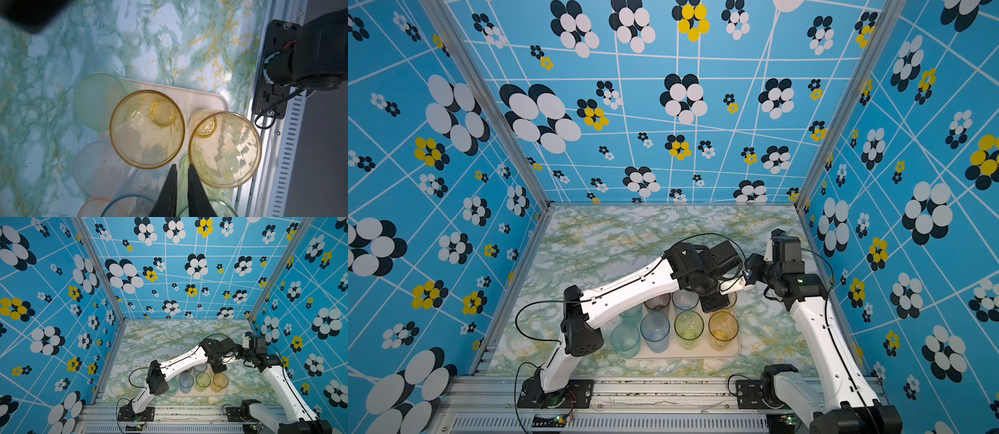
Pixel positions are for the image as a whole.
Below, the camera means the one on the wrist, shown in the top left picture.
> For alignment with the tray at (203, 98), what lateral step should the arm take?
right: 2.1 inches
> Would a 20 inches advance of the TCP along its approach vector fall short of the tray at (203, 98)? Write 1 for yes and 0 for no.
0
